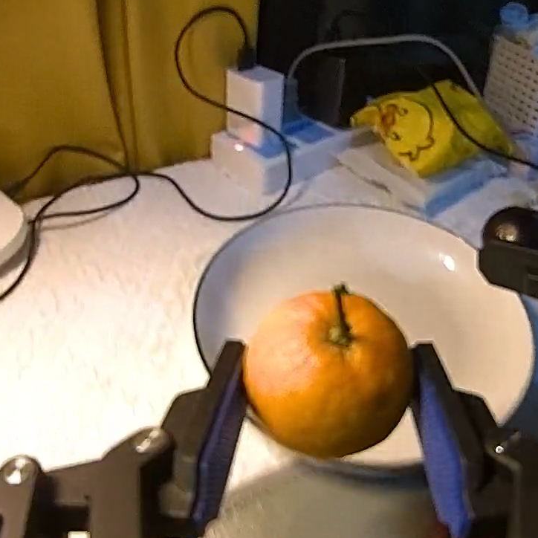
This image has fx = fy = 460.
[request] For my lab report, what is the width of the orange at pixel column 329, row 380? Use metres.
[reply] 0.039m
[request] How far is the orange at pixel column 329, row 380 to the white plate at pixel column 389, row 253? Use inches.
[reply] 8.0in
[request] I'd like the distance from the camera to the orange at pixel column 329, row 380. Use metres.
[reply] 0.091m
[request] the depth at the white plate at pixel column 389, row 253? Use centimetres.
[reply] 28.9cm
